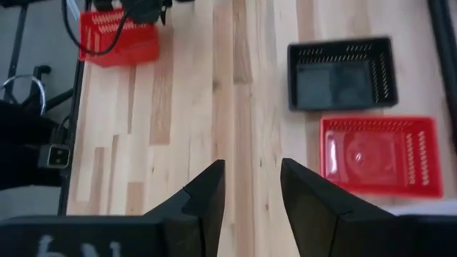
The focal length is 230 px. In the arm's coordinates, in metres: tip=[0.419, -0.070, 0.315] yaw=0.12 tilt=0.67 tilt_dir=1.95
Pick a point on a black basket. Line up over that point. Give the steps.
Black basket: at (341, 71)
Spot straight below the gripper: (271, 189)
Gap right in the image ≈ 0.141 m
Gap up in the image ≈ 0.214 m
Image right, in the arm's axes = (cos(yaw), sin(yaw)) = (cos(0.12), sin(0.12)) = (0.993, 0.120)
Image up, in the arm's axes = (-sin(yaw), cos(yaw)) = (-0.120, 0.993)
Move = gap right * image right + gap up * image up = 0.141 * (0.993, 0.120) + 0.214 * (-0.120, 0.993) = (0.114, 0.229) m
Target = tip + move = (0.419, -0.070) + (0.114, 0.229) = (0.533, 0.159) m
Length of the move = sqrt(0.114^2 + 0.229^2) = 0.256 m
Lined up already (within 0.02 m)? 0.256 >= 0.02, so no
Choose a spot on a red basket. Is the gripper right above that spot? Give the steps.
Red basket: at (380, 158)
Spot straight below the gripper: (271, 189)
Gap right in the image ≈ 0.185 m
Gap up in the image ≈ 0.051 m
Image right, in the arm's axes = (cos(yaw), sin(yaw)) = (cos(0.12), sin(0.12)) = (0.993, 0.120)
Image up, in the arm's axes = (-sin(yaw), cos(yaw)) = (-0.120, 0.993)
Move = gap right * image right + gap up * image up = 0.185 * (0.993, 0.120) + 0.051 * (-0.120, 0.993) = (0.178, 0.073) m
Target = tip + move = (0.419, -0.070) + (0.178, 0.073) = (0.597, 0.003) m
Length of the move = sqrt(0.178^2 + 0.073^2) = 0.192 m
Lined up (within 0.02 m)? 0.192 >= 0.02, so no
